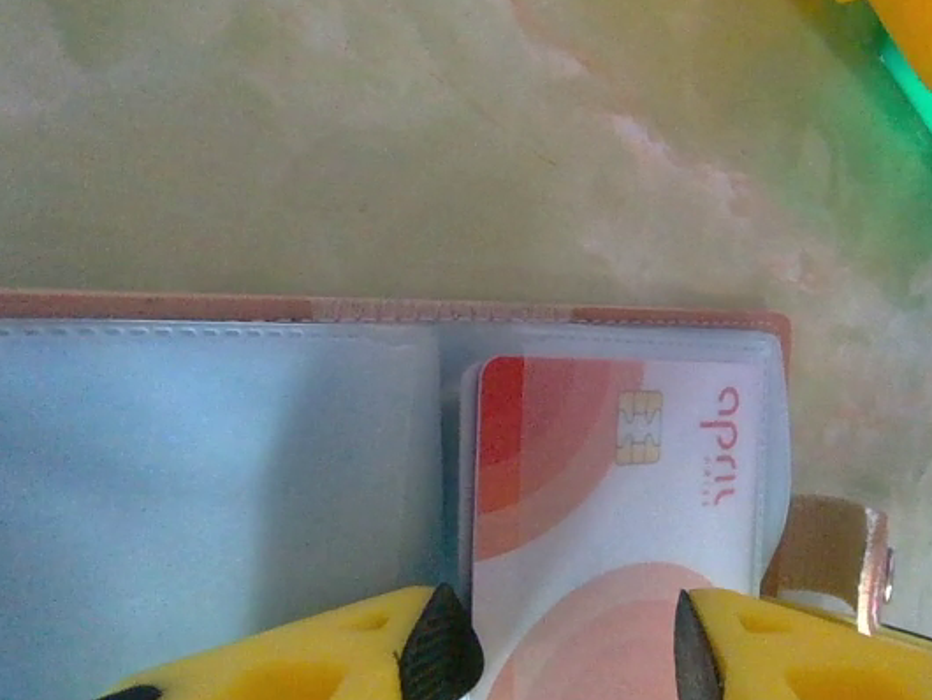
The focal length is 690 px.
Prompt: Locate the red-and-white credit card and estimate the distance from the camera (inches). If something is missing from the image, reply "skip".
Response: x=609, y=470, 4.0 inches

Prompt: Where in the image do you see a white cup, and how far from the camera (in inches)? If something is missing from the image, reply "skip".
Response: skip

